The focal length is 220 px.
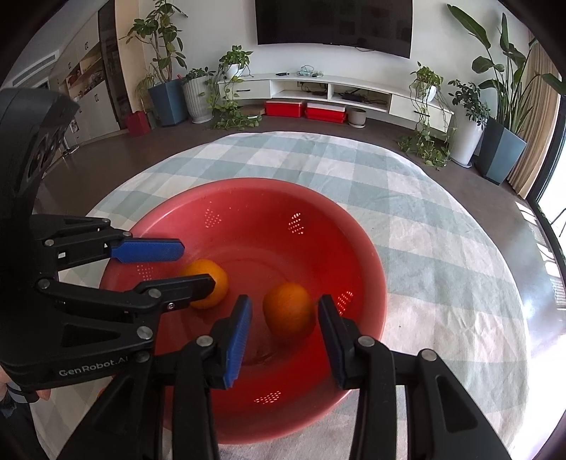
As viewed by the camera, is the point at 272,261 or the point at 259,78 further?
the point at 259,78

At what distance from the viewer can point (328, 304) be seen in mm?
103

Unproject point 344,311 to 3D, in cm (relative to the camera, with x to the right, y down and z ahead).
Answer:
(4.0, 4.3, 13.4)

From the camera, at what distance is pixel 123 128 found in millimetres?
2206

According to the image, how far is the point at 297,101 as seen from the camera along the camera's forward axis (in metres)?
1.655

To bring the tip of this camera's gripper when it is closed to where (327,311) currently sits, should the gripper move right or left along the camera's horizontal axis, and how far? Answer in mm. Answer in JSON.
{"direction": "right", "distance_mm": 20}

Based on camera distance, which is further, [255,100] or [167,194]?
[255,100]

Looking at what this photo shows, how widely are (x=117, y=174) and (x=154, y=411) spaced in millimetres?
2090

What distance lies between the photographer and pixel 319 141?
0.363 metres

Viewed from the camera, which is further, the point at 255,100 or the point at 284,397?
the point at 255,100

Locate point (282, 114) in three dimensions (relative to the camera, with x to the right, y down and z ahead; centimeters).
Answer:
(-0.9, -122.8, 177.0)

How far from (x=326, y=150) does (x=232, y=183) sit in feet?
0.715

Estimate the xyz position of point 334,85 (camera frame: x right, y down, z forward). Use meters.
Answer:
(0.437, -1.394, 1.471)

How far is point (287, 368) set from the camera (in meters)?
0.127

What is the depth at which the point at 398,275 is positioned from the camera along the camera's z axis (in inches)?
7.25

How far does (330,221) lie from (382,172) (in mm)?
204

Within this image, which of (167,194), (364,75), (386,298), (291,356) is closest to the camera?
(386,298)

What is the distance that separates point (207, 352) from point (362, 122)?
6.653 feet

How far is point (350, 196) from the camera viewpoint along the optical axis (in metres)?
0.259

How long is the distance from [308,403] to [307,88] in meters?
2.206

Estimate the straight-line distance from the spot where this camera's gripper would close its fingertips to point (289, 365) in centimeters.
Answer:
4.3

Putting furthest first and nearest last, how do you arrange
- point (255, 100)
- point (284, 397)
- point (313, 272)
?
point (255, 100), point (313, 272), point (284, 397)

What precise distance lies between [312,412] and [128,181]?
0.431 metres

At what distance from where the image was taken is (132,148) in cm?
176.4

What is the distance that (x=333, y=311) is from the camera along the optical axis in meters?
0.096

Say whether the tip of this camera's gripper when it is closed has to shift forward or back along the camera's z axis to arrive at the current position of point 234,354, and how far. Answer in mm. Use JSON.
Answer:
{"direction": "back", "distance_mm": 55}

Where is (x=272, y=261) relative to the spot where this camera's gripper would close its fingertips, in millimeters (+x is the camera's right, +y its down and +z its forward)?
(-11, -22, 65)
